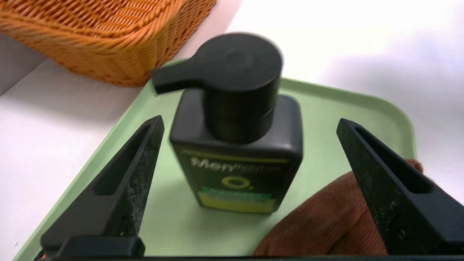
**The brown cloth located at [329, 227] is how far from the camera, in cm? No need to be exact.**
That's 12 cm.

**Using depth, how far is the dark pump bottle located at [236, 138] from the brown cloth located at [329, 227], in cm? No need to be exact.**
About 7 cm.

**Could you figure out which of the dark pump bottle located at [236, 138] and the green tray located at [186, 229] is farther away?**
My answer is the green tray.

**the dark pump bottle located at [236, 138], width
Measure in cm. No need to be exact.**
6 cm, roughly.

